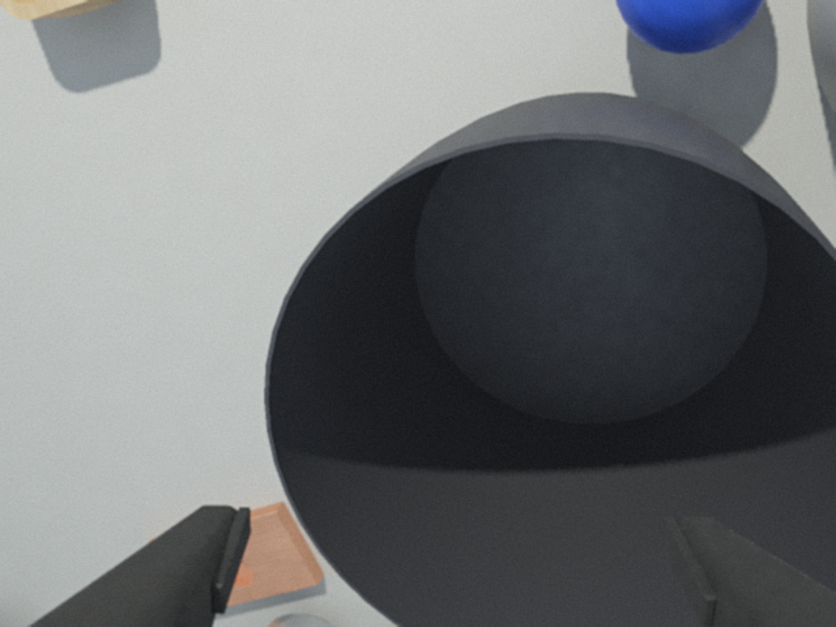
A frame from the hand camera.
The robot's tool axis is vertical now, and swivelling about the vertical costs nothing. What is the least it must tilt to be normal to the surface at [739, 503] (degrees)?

87

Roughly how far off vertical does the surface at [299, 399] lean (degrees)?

1

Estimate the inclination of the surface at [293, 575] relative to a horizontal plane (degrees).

0

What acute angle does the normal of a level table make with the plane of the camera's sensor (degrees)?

64

